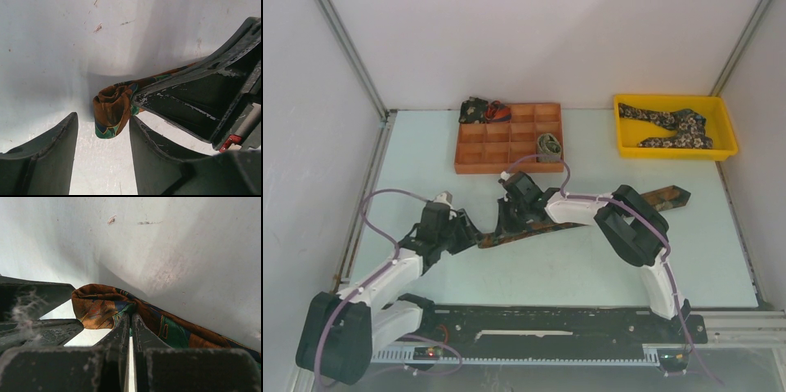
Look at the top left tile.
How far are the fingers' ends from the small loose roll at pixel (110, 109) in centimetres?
1.1 cm

